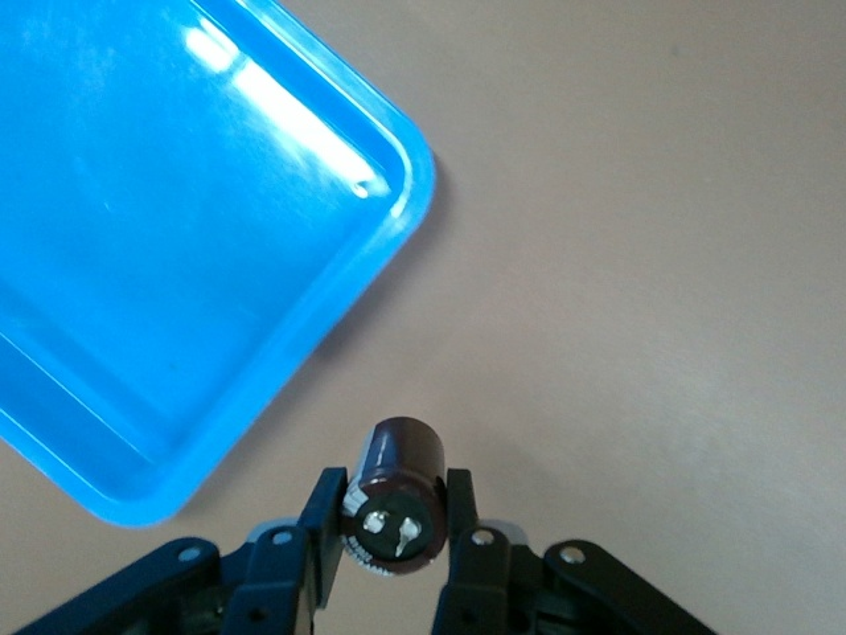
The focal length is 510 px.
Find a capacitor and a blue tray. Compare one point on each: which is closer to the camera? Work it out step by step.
Capacitor: at (394, 502), depth: about 13.6 cm
Blue tray: at (209, 184), depth: about 27.5 cm
Comparison: 13.6 < 27.5
Closer: capacitor
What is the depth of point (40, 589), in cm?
30.9
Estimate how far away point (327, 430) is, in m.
0.287
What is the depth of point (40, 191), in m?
0.281
